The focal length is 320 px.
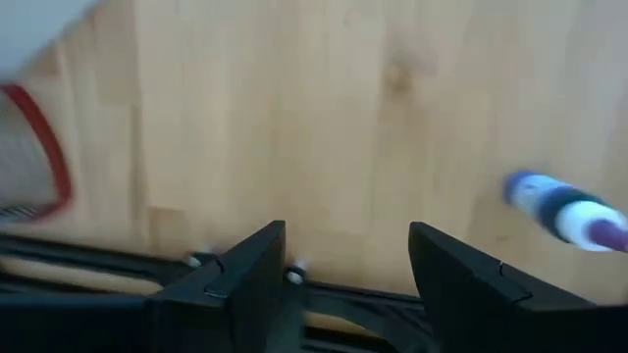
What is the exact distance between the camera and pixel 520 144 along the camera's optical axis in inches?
10.50

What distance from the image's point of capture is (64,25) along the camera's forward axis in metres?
0.30

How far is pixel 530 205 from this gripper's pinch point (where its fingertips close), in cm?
19.5

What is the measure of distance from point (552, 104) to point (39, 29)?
0.46 meters

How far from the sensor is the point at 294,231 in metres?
0.32

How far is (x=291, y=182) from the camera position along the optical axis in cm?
30.9

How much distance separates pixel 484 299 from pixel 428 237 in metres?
0.03

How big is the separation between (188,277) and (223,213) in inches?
10.71

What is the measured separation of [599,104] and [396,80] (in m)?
0.16

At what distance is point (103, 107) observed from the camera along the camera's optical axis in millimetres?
328

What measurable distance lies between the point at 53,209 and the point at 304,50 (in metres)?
0.33

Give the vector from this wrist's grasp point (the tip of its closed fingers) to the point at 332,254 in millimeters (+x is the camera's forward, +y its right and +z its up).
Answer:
(208, 5, -56)

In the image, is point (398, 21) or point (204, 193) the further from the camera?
point (204, 193)

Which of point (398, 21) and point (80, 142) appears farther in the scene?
point (80, 142)

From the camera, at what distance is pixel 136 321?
3.5cm

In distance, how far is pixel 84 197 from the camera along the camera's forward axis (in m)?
0.36

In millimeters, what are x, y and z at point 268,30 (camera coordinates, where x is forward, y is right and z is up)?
(283, -43, 133)

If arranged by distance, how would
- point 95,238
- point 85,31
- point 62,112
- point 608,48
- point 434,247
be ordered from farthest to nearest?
point 95,238, point 62,112, point 85,31, point 608,48, point 434,247

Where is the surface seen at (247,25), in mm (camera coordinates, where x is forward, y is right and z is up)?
(285, -62, 139)

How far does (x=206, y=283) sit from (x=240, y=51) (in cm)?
27.0

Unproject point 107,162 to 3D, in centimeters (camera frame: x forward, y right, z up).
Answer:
(34.1, -22.7, 1.9)

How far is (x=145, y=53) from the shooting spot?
30.7 centimetres

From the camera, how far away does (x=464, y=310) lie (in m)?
0.07

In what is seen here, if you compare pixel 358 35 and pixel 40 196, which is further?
pixel 40 196

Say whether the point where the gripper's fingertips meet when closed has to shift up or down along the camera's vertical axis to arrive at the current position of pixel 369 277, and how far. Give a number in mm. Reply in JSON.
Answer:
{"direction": "down", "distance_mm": 78}

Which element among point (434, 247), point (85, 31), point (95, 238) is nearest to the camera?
point (434, 247)

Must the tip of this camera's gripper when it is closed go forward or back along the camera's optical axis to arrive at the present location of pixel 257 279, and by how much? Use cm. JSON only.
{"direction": "back", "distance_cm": 3.5}
